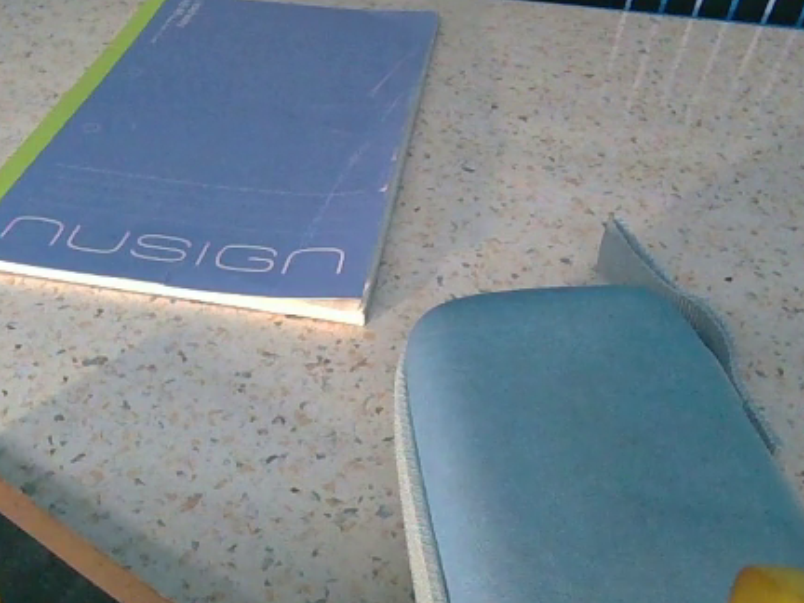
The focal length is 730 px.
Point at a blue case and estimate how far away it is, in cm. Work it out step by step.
Pixel: (590, 497)
Edges: (406, 542), (787, 483)
Apparent size = √((787 - 406)² + (542 - 483)²) = 386 px
True size ≈ 7.9 cm
Depth = focal length × true size / apparent size = 730 × 7.9 / 386 = 14.9 cm
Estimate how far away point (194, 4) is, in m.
0.374
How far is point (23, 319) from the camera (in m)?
0.230
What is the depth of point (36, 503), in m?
0.187
